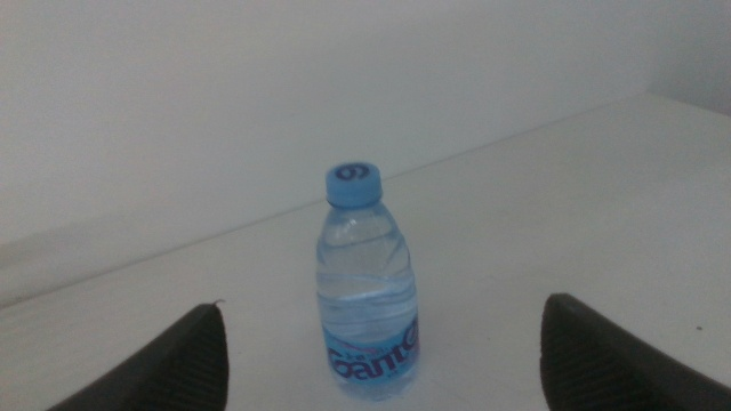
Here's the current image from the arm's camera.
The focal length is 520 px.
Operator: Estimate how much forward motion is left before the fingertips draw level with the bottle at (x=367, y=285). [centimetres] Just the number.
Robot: 15.3
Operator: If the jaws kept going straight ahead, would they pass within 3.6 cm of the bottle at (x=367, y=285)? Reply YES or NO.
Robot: NO
